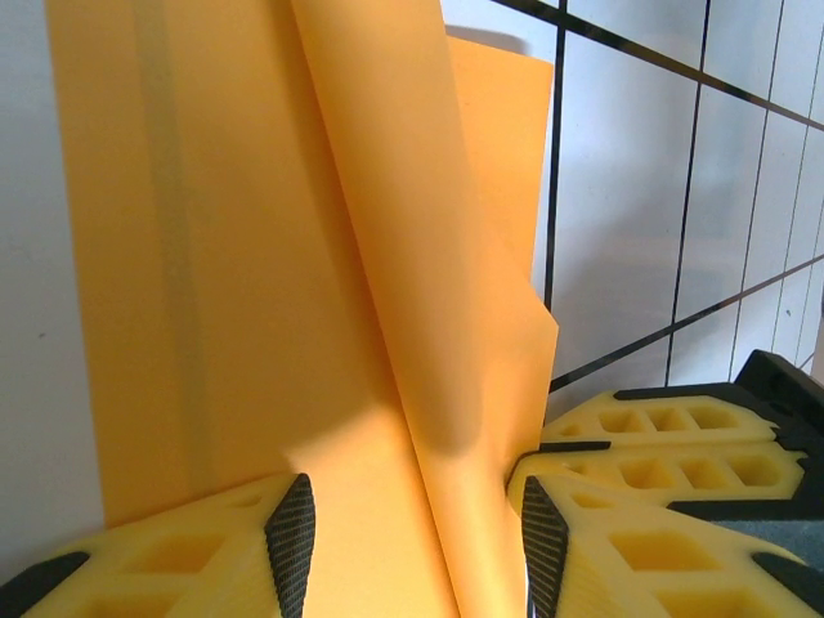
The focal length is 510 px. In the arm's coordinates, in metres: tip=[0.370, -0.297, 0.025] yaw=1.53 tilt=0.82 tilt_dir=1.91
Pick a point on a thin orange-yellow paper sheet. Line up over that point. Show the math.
Thin orange-yellow paper sheet: at (247, 346)
Where the gripper would land: (361, 466)
Error right in the picture ~ -0.023 m
Error up in the picture ~ 0.030 m
Picture right, in the arm's axes = (cos(yaw), sin(yaw)) = (cos(1.53), sin(1.53)) = (0.041, 0.999)
Picture up, in the arm's axes = (-sin(yaw), cos(yaw)) = (-0.999, 0.041)
Move = error right * picture right + error up * picture up = -0.023 * (0.041, 0.999) + 0.030 * (-0.999, 0.041) = (-0.031, -0.022) m
Target = tip + move = (0.370, -0.297) + (-0.031, -0.022) = (0.339, -0.319) m
Distance to move = sqrt((-0.031)**2 + (-0.022)**2) = 0.038 m
Lined up to begin with (within 0.02 m)? 0.038 >= 0.02, so no
